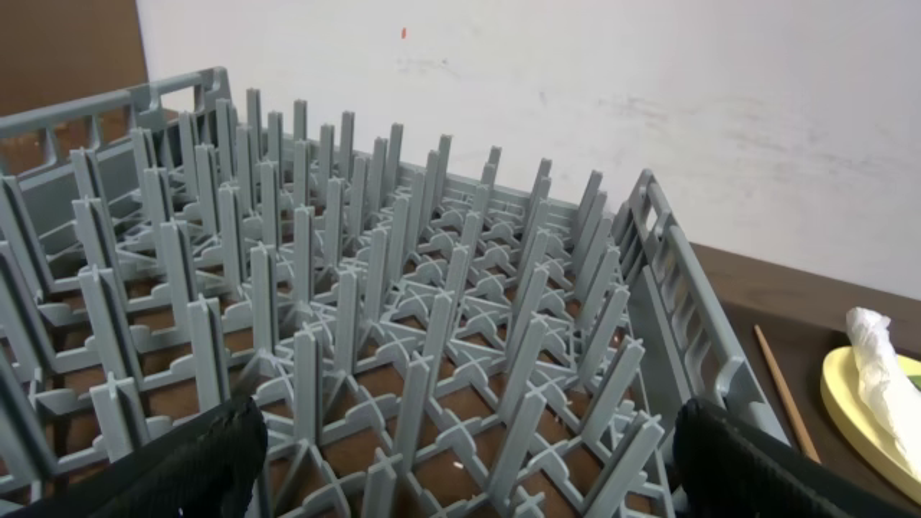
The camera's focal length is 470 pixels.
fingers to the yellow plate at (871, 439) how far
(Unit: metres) 0.397
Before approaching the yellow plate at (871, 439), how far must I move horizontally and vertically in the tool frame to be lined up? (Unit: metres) 0.298 to the right, then 0.195 down
